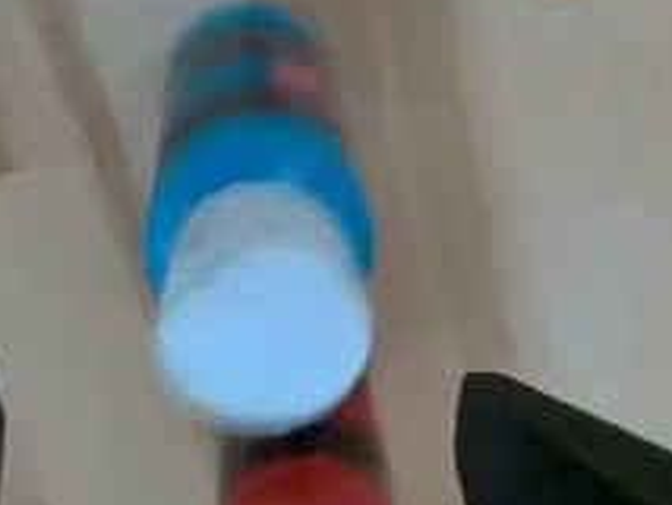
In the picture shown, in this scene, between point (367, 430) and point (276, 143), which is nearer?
point (276, 143)

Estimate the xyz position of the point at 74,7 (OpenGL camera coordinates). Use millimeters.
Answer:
(-54, 51, -207)

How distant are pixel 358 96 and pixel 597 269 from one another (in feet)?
0.228

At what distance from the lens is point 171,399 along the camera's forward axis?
0.255 metres

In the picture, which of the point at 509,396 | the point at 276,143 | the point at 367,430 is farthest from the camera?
the point at 367,430

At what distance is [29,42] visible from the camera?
8.24 inches

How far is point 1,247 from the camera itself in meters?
0.231

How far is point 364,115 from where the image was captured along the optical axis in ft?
0.733

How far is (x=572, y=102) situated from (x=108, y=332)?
116 millimetres

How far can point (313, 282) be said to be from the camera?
128 millimetres

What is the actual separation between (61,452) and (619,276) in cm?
14.2

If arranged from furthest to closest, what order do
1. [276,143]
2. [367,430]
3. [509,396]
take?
[367,430], [276,143], [509,396]

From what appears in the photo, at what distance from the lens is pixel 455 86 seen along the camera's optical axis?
0.731ft

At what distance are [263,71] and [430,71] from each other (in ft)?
0.183

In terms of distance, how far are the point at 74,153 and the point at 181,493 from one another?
0.100m

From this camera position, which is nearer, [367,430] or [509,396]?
[509,396]

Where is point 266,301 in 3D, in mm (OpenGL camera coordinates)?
(-9, -6, -128)

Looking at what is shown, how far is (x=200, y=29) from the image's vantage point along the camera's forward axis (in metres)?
0.207

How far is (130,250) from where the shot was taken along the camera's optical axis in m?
0.234

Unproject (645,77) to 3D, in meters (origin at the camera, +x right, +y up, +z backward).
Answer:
(0.062, 0.036, -0.225)

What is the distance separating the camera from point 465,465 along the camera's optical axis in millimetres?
110

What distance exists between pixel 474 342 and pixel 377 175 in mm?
50
